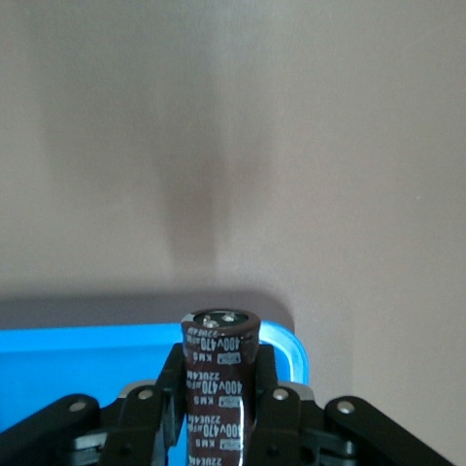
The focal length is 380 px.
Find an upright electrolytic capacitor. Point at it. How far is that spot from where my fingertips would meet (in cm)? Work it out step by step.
Where the fingertips would meet: pixel (222, 379), depth ~ 16.4 cm
Upright electrolytic capacitor: pixel (217, 375), depth ~ 13.1 cm
Ahead = object depth - fingertip depth = 13.1 - 16.4 = -3.3 cm
Right of the fingertips ~ 0.1 cm
Down from the fingertips ~ -1.4 cm
Distance = sqrt(ahead**2 + right**2 + down**2) = sqrt((-3.3)**2 + 0.1**2 + (-1.4)**2) = 3.6 cm
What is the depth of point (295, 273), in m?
0.266
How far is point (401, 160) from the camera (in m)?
0.258
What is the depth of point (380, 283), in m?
0.274
